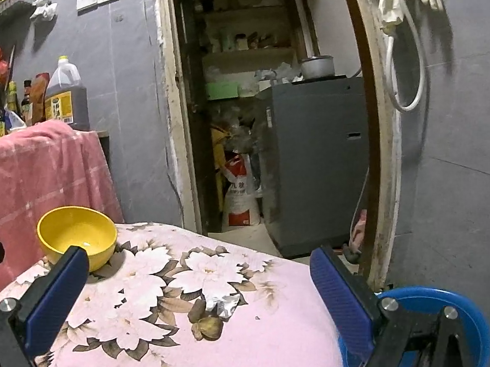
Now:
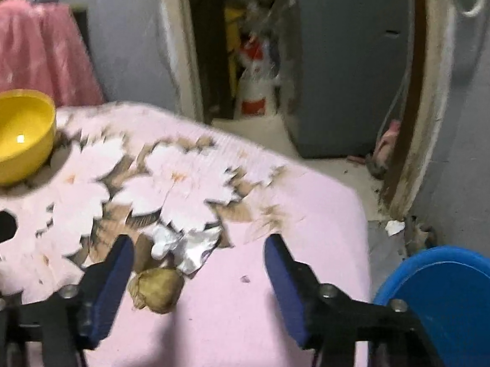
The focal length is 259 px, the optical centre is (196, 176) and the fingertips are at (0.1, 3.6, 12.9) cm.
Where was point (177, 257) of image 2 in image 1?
[219, 310]
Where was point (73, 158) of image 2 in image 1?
[129, 260]
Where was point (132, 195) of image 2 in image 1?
[181, 282]
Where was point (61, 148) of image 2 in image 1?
[116, 252]
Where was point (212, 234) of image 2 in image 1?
[235, 297]
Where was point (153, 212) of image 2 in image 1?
[197, 291]
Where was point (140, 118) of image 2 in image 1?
[173, 235]
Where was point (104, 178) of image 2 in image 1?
[158, 273]
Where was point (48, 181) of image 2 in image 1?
[114, 274]
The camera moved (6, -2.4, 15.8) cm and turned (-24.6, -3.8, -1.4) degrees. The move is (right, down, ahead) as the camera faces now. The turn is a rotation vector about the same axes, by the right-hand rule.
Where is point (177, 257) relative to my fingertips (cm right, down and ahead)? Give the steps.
In image 1: (219, 310)
Lens distortion: too large to triangulate
Depth by eye ≈ 18.2 cm
Right of the camera ≈ -1.4 cm
Down from the camera ≈ 5.9 cm
Offset = (right, down, depth) - fingertips = (-1.4, 5.9, 18.2) - (0.1, 3.6, 12.9) = (-1.5, 2.3, 5.3) cm
Would closing now pinch that exact spot? no
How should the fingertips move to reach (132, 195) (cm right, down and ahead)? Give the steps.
In image 1: (181, 282)
Lens distortion: small
Corrected for the turn = (181, 282) rotated by (24.6, 3.8, 1.4) degrees = (198, 165)
Parallax in x = 198 - 132 = 66 px
Pixels from centre = 198 - 196 = 2 px
Depth = (focal length × move right - pixels from centre × move ahead) / parallax = (259 × 6 - 2 × 15.8) / 66 = (1554 - 31.6) / 66 = 1522.4 / 66 = 23.1 cm
Right of the camera = (x - centre x) × depth / focal length = (132 - 196) × 23.1 / 259 = -5.7 cm
Down from the camera = (y - centre y) × depth / focal length = (195 - 176) × 23.1 / 259 = 1.7 cm
Offset = (right, down, depth) - fingertips = (-5.7, 1.7, 23.1) - (0.1, 3.6, 12.9) = (-5.8, -1.9, 10.2) cm
Would closing now pinch that exact spot? no
